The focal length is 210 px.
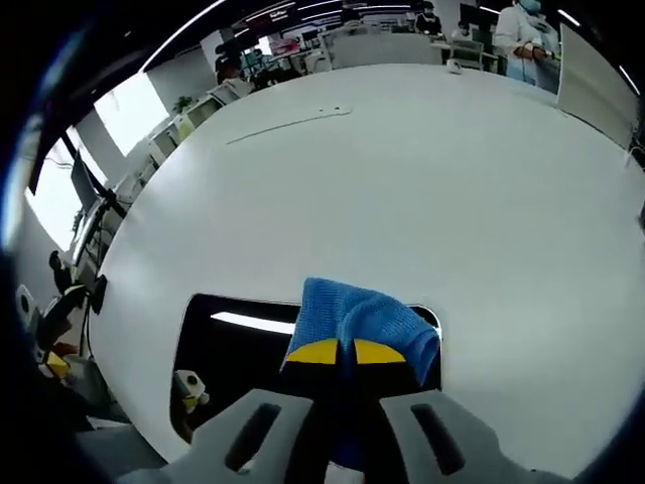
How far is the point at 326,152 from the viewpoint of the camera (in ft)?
0.883

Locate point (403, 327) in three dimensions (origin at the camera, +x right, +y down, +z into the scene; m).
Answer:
(0.038, 0.045, 0.106)

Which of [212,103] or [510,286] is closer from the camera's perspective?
[510,286]

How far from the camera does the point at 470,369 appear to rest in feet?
0.329

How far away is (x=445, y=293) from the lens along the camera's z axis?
13.4 centimetres

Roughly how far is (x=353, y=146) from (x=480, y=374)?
0.283 metres

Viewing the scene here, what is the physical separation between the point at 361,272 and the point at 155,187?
0.662 meters

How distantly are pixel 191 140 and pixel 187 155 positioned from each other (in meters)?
0.201

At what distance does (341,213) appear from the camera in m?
0.199

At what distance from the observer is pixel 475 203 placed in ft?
0.557

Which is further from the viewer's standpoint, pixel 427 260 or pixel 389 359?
pixel 427 260

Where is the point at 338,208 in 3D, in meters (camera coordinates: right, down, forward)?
(0.004, -0.036, 0.204)

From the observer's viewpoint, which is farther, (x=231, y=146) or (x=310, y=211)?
(x=231, y=146)

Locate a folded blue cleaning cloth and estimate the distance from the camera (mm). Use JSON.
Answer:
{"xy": [363, 318], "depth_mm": 111}

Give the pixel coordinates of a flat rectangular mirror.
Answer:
(242, 358)

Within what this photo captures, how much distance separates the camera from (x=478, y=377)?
95 mm

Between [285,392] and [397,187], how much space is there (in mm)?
198

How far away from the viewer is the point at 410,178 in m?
0.205

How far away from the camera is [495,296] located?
0.121 m
